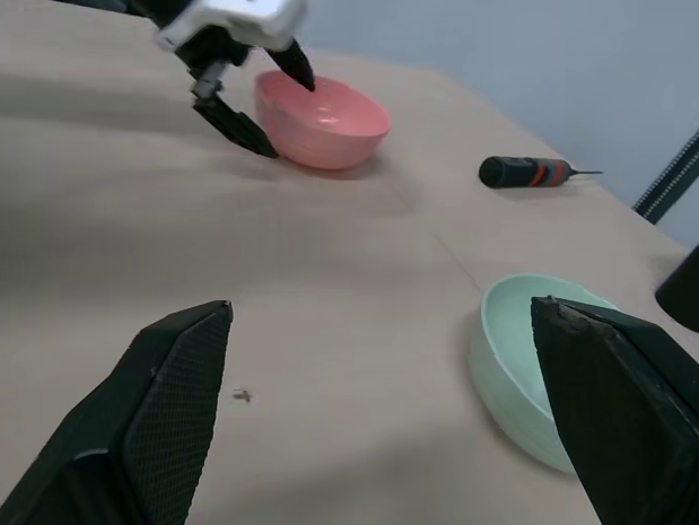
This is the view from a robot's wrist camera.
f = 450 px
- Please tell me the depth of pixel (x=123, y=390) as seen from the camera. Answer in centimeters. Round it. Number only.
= 6
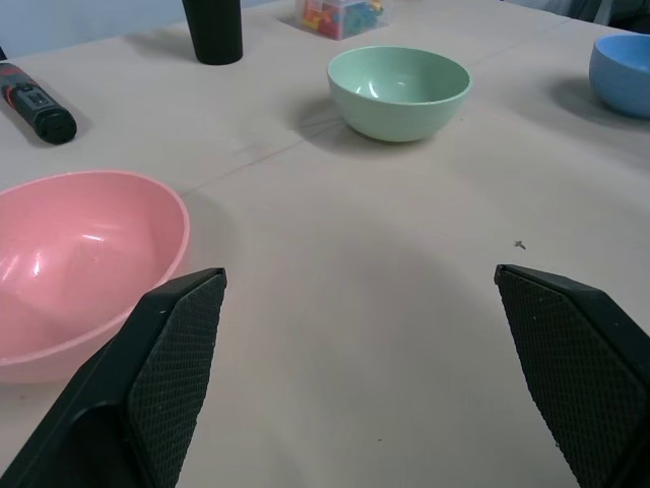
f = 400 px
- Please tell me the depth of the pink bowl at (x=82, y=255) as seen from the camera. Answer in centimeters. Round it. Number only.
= 27
